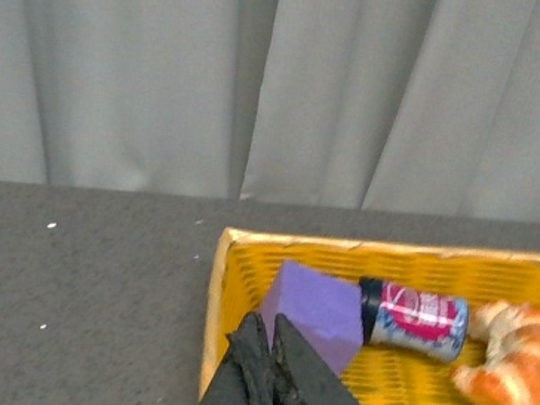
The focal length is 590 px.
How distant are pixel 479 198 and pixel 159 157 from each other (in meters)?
0.332

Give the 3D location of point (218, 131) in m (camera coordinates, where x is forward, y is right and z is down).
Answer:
(0.565, -0.049, -0.067)

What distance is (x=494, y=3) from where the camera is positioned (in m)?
0.498

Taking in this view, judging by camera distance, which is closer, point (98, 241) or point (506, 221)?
point (98, 241)

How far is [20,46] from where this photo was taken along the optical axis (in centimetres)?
50.5

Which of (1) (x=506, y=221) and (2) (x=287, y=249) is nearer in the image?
(2) (x=287, y=249)

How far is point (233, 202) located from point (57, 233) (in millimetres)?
178

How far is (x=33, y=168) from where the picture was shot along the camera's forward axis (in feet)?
1.892

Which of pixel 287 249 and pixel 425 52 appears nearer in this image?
pixel 287 249

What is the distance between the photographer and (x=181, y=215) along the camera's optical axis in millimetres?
575

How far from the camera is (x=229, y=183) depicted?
1.969ft

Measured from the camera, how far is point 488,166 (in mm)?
618

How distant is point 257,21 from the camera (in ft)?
1.707

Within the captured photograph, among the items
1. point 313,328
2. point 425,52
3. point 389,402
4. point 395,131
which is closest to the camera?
point 313,328

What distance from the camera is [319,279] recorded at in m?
0.413

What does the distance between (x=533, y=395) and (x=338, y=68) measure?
29.6 cm

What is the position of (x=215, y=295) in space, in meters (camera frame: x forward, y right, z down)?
(0.396, -0.037, 0.063)

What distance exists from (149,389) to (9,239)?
209 mm

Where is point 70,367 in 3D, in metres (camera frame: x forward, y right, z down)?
(0.406, -0.143, 0.118)

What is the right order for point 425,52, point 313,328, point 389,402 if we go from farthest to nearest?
point 425,52 → point 389,402 → point 313,328

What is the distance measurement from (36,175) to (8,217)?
6.3cm

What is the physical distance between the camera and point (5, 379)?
0.389 m

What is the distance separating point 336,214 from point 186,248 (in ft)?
0.539
